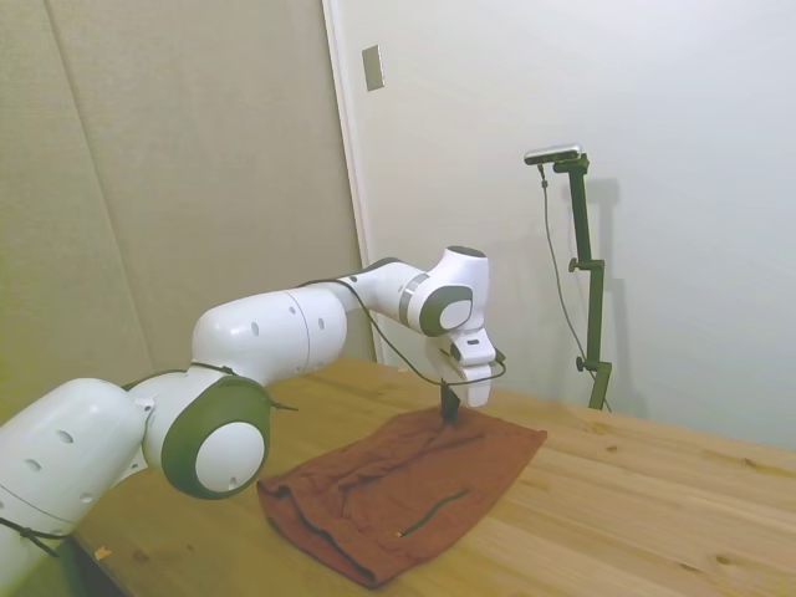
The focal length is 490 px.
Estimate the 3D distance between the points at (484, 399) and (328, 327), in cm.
35.2
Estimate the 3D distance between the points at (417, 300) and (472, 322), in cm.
13.2
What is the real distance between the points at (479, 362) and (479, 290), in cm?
11.9
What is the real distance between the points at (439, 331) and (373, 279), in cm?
14.0
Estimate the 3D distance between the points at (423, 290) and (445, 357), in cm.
20.3
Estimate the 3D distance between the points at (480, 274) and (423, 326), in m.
0.135
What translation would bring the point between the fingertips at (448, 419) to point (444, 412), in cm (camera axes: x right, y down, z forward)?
-0.8, -1.7, -1.2
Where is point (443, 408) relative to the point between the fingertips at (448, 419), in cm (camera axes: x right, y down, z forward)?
-1.0, -2.4, -0.8
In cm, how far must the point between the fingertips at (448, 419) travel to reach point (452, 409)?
3.6
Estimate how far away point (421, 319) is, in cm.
73.6
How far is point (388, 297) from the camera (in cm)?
78.1
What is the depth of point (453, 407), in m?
0.918
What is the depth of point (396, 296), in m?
0.770
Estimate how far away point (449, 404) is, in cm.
91.1
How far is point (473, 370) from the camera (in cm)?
80.4
